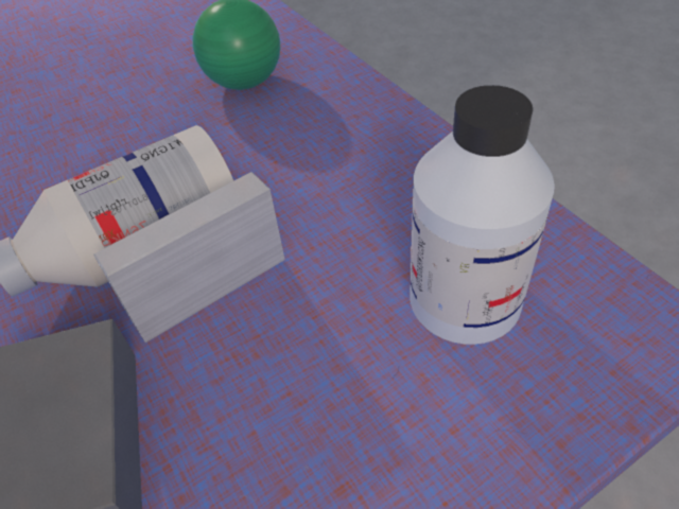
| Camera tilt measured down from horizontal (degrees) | 49° |
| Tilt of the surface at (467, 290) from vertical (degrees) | 0° |
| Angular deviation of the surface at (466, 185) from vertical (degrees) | 35° |
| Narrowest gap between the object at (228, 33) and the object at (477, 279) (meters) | 0.204 m |
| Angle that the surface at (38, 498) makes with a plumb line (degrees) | 90° |
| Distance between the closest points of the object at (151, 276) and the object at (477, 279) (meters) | 0.077 m |
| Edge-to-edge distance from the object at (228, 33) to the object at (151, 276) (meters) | 0.148 m |
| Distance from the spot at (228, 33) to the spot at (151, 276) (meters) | 0.213 m |
